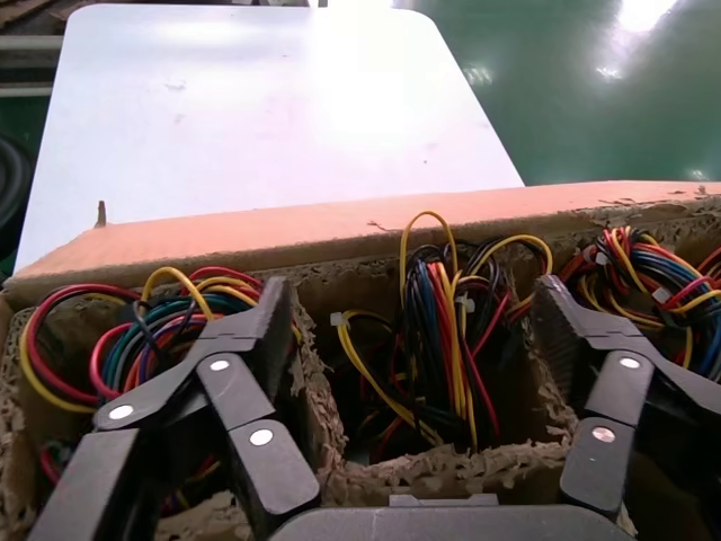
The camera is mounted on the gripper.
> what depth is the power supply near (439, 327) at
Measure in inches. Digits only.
7.3
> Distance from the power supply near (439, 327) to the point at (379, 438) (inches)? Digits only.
2.1
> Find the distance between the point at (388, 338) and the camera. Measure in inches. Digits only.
8.6
